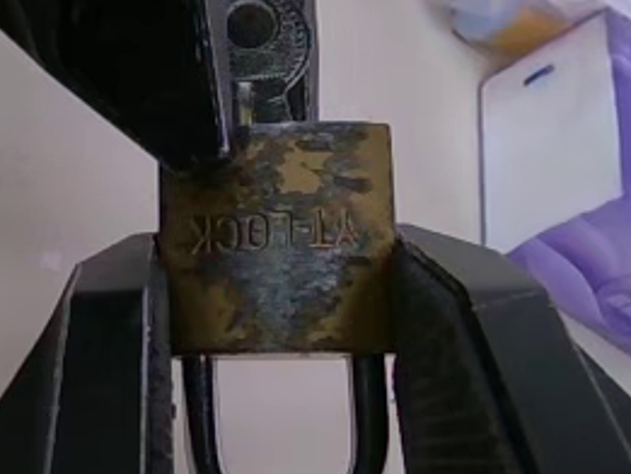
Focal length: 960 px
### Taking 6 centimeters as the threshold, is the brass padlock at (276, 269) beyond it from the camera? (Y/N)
Y

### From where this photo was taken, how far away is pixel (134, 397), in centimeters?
The camera is 6.8 centimeters from pixel (134, 397).

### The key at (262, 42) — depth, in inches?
Roughly 4.4 inches from the viewpoint.

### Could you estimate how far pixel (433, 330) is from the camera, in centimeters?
The depth is 8.3 centimeters.

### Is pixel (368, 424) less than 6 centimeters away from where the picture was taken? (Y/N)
N

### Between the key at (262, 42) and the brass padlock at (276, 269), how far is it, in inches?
Around 1.2 inches, point to point.

